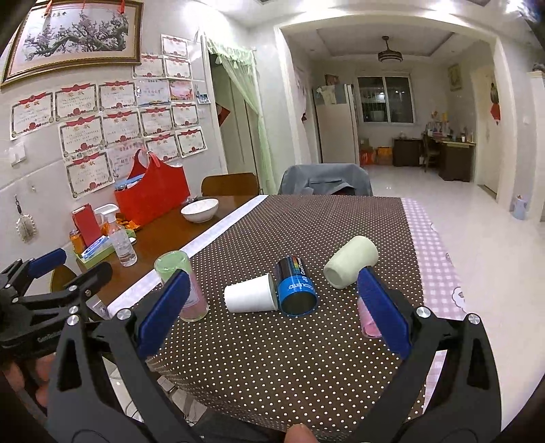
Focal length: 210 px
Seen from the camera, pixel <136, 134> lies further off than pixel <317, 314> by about 66.4 cm.
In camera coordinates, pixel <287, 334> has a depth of 31.2 cm.
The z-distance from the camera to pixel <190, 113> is 140.5 cm.
